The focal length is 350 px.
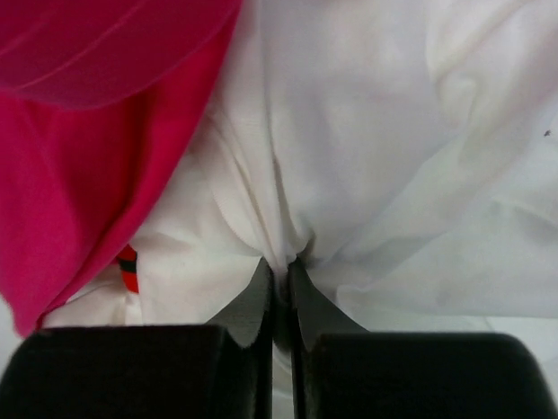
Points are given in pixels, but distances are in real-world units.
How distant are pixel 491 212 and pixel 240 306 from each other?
9.6 cm

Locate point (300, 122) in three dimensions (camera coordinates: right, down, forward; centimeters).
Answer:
(0.7, -3.0, 12.2)

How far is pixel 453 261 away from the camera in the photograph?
13.1 centimetres

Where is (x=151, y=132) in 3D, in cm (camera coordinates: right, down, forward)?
(-4.2, -2.5, 11.8)

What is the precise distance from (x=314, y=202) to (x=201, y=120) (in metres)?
0.051

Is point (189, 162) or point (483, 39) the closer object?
point (483, 39)

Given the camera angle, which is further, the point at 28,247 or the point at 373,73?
the point at 28,247

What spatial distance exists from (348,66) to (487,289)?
98mm

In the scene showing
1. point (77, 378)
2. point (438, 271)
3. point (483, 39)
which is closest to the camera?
point (77, 378)

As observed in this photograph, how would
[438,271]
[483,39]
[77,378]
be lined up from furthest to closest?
[438,271] > [483,39] > [77,378]

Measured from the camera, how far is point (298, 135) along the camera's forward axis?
123 mm

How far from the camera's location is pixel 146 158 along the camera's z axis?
12.1cm

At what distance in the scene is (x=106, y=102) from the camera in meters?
0.102

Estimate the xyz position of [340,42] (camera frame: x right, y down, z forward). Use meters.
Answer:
(0.020, -0.054, 0.114)

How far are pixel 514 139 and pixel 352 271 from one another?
0.072 metres

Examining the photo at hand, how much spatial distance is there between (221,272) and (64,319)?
0.344 ft

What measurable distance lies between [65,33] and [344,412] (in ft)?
0.274

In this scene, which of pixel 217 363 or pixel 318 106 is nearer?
pixel 217 363

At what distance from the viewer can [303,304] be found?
0.318 ft

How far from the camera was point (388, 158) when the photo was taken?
0.394 feet

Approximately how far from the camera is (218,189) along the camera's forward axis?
5.33 inches

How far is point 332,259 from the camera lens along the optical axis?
0.137m

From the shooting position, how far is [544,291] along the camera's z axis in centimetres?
13.1
